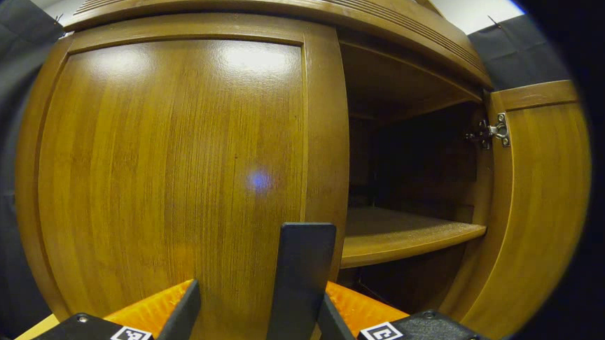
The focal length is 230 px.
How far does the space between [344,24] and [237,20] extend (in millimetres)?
98

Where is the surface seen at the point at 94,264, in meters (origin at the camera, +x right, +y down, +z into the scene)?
(-0.144, 0.079, 0.094)

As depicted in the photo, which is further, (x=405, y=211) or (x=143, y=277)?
(x=405, y=211)

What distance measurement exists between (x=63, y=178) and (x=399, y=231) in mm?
344

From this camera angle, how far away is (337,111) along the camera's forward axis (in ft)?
0.505

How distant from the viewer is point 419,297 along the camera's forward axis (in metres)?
0.334

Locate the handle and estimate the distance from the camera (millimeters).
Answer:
[297, 293], 114 millimeters

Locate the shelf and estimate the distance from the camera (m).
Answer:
(402, 237), 0.226 m

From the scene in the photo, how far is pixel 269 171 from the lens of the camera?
13.9cm

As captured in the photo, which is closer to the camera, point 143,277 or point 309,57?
point 143,277

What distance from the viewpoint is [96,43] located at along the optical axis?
0.308 ft

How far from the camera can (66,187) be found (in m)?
0.089

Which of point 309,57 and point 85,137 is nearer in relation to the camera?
point 85,137

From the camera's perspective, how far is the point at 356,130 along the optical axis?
1.779 ft

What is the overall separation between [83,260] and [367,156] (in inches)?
22.70

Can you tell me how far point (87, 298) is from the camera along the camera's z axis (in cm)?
8.7

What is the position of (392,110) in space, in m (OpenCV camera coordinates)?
(0.184, -0.132, 0.410)

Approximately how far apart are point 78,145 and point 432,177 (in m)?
0.484

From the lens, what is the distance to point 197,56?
0.411 ft
